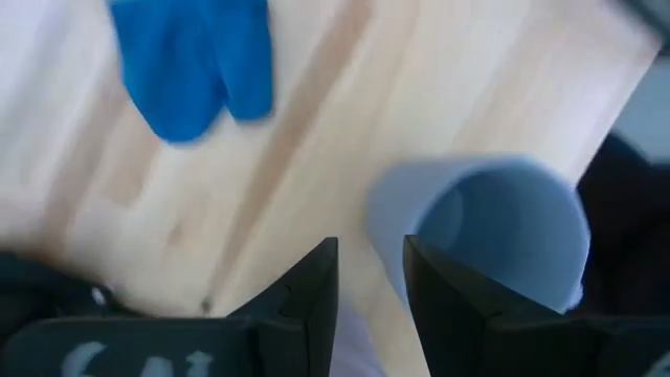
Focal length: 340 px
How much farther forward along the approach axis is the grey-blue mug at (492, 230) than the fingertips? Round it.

about 9 cm

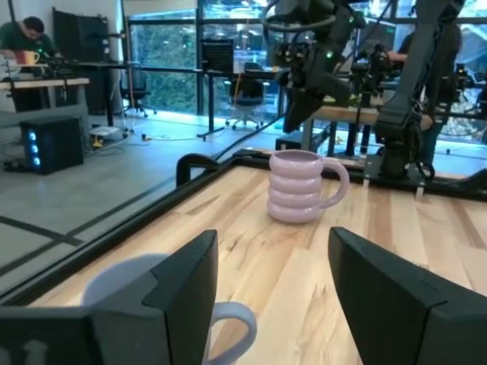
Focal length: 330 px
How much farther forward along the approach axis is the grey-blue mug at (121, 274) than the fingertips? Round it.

about 11 cm

